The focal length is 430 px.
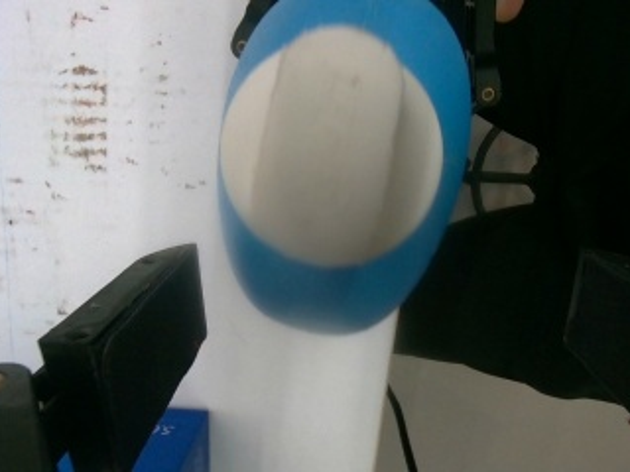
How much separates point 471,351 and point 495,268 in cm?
9.1

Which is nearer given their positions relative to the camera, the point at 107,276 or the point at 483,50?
the point at 483,50

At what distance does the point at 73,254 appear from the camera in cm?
33.4

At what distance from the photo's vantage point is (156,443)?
0.311 m

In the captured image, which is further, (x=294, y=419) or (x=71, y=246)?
(x=294, y=419)

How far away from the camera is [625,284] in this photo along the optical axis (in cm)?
7.5

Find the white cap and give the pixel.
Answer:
[333,156]

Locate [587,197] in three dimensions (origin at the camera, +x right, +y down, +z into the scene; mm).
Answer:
(248, -35, 373)

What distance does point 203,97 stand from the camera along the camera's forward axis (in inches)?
12.02

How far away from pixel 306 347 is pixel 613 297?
0.921 ft

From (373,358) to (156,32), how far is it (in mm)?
287

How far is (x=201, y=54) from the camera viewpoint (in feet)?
0.982

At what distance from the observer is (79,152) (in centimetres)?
31.7

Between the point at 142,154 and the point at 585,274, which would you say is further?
the point at 142,154

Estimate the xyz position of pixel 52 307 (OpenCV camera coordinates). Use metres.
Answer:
(-0.204, 0.056, 0.344)

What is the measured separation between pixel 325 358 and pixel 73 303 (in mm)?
201

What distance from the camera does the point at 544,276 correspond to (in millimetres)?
400

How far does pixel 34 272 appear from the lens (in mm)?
338
